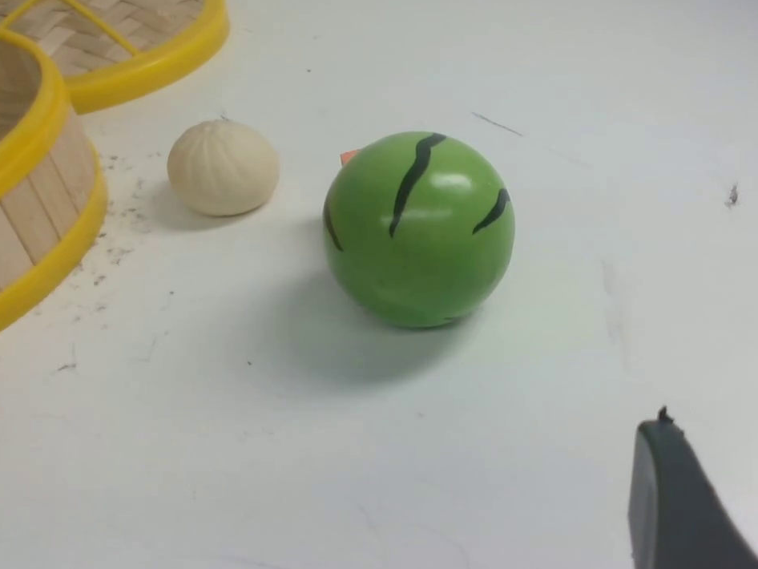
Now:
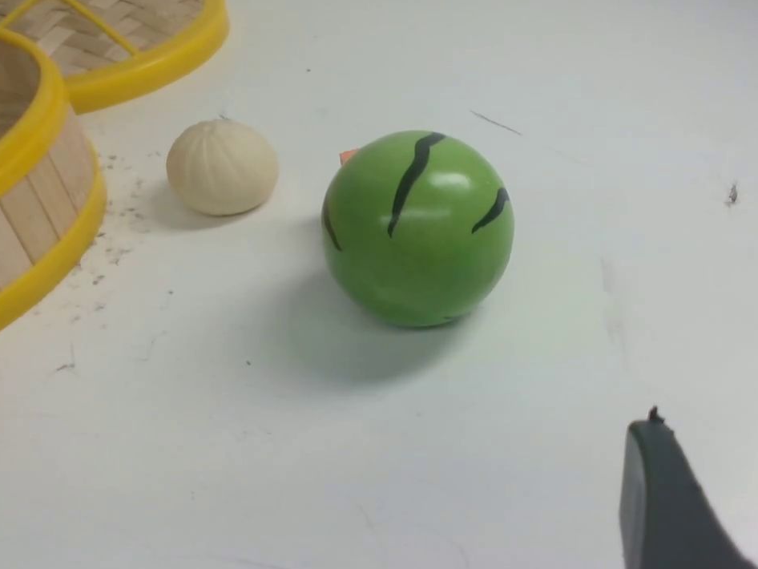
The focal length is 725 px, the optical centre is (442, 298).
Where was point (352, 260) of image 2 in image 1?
[353, 261]
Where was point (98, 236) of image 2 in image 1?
[100, 236]
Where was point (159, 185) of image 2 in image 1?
[160, 186]
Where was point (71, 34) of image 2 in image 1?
[72, 34]
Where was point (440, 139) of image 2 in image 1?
[441, 140]
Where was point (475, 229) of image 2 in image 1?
[476, 230]
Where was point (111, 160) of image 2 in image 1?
[112, 161]
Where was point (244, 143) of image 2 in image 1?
[245, 143]
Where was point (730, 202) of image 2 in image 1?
[730, 203]
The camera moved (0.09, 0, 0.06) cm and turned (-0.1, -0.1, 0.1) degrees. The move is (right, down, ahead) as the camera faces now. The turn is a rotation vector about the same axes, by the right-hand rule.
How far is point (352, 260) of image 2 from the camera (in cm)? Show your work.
Same point in image 1: (353, 261)
Lens distortion: small
With the camera's turn undone = (353, 261) rotated by (0.1, 0.1, -0.1) degrees = (354, 260)
Parallax in x = 354 - 352 = 2 px, too small to triangulate
Depth ≈ 26.0 cm
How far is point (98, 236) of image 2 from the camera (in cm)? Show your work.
Same point in image 1: (100, 236)
Lens distortion: small
With the camera's turn undone = (100, 236) rotated by (0.1, 0.1, -0.1) degrees = (101, 235)
Parallax in x = 101 - 98 = 3 px, too small to triangulate
Depth ≈ 35.6 cm
